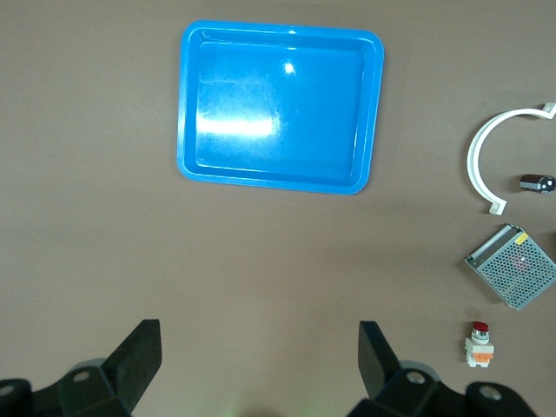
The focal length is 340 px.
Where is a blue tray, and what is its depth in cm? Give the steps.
Position in the image: (187, 105)
Opposite edges: (179, 100), (377, 114)
Span in pixels = √((377 - 179)² + (114 - 100)²) = 198 px
Actual span ≈ 33.4 cm
Distance = focal length × actual span / span in pixels = 340 × 33.4 / 198 = 57.4 cm
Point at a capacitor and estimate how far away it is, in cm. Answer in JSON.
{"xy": [536, 183], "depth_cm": 54.3}
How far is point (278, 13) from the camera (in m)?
0.56
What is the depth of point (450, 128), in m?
0.58
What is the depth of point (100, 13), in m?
0.58
